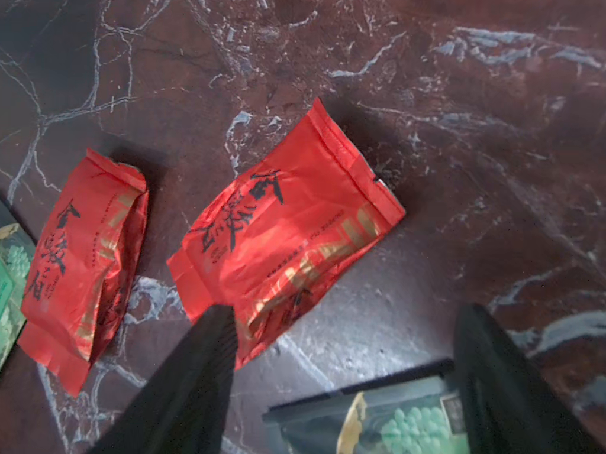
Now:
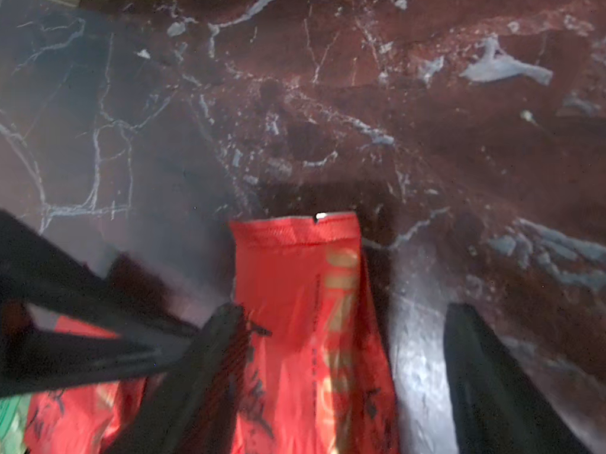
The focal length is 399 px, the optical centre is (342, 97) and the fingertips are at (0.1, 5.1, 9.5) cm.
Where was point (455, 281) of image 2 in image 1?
[411, 84]
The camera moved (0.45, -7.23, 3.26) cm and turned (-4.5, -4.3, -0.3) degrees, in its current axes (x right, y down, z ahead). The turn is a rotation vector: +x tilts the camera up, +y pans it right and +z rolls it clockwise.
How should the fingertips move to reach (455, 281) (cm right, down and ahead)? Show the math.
Same point in image 1: (411, 84)
Lens distortion: small
Corrected for the turn = (411, 84) rotated by (4.5, 4.3, 0.3) degrees = (443, 52)
Disparity in y = 52 − 281 = -229 px
Pixels from centre = 52 − 97 = -45 px
Depth = (focal length × move down − pixels from centre × move ahead) / disparity = (399 × (-7.23) − (-45) × 3.26) / (-229) = (-2884.77 − (-146.7)) / (-229) = -2738.07 / (-229) = 12.0 cm
Right of the camera ≈ 3.4 cm
Down from the camera ≈ 5.1 cm
From the fingertips = (right, down, depth) − fingertips = (3.4, 5.1, 12.0) − (0.1, 5.1, 9.5) = (3.3, 0.0, 2.5) cm
Between the fingers? no
